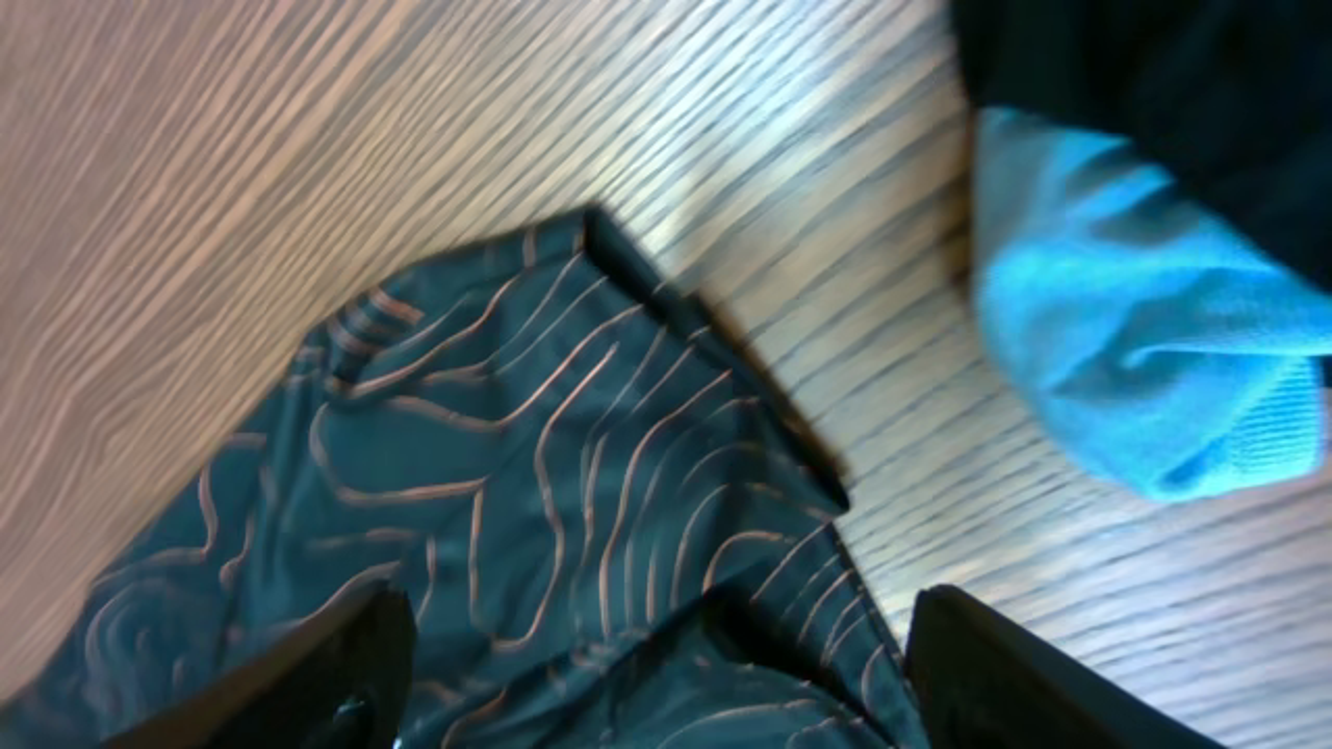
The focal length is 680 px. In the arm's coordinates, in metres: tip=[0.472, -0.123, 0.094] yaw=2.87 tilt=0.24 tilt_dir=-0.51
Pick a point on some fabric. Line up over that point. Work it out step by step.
Fabric: pixel (1154, 331)
Where the gripper would land: (745, 376)
Offset right in the picture ≈ 0.083 m
Offset up in the picture ≈ 0.026 m
Picture right, in the arm's axes = (cos(yaw), sin(yaw)) = (cos(2.87), sin(2.87)) = (-0.963, 0.268)
Picture up, in the arm's axes = (-sin(yaw), cos(yaw)) = (-0.268, -0.963)
Move = offset right × picture right + offset up × picture up = 0.083 × (-0.963, 0.268) + 0.026 × (-0.268, -0.963) = (-0.087, -0.003) m
Goal = tip + move = (0.472, -0.123) + (-0.087, -0.003) = (0.385, -0.126) m
Distance to move = √((-0.087)² + (-0.003)²) = 0.087 m
Lined up already (within 0.02 m)? 0.087 ≥ 0.02, so no
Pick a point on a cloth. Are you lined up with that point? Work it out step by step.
Cloth: pixel (1195, 75)
Where the gripper would land: (745, 376)
Offset right in the picture ≈ 0.073 m
Offset up in the picture ≈ 0.072 m
Picture right, in the arm's axes = (cos(yaw), sin(yaw)) = (cos(2.87), sin(2.87)) = (-0.963, 0.268)
Picture up, in the arm's axes = (-sin(yaw), cos(yaw)) = (-0.268, -0.963)
Move = offset right × picture right + offset up × picture up = 0.073 × (-0.963, 0.268) + 0.072 × (-0.268, -0.963) = (-0.090, -0.050) m
Goal = tip + move = (0.472, -0.123) + (-0.090, -0.050) = (0.382, -0.173) m
Distance to move = √((-0.090)² + (-0.050)²) = 0.103 m
Lined up (within 0.02 m)? 0.103 ≥ 0.02, so no
